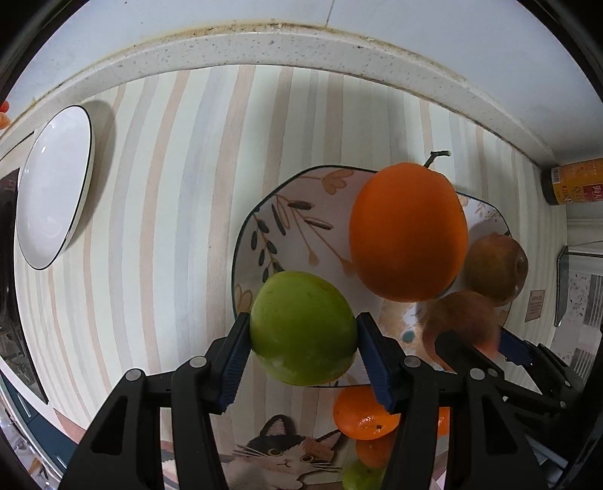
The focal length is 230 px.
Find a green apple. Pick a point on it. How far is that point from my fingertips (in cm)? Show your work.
Where the fingertips would meet: at (302, 316), depth ~ 13.1 cm
Green apple: at (303, 334), depth ~ 9.1 cm
Ahead = object depth - fingertip depth = 9.1 - 13.1 = -4.0 cm
Right of the fingertips ~ 0.1 cm
Down from the fingertips ~ -0.3 cm
Straight-line distance = sqrt(ahead**2 + right**2 + down**2) = sqrt((-4.0)**2 + 0.1**2 + (-0.3)**2) = 4.0 cm
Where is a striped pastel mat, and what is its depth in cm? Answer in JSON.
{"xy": [170, 189], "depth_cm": 15.7}
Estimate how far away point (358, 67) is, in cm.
15.4
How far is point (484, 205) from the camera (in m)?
0.161
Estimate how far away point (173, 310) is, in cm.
16.4
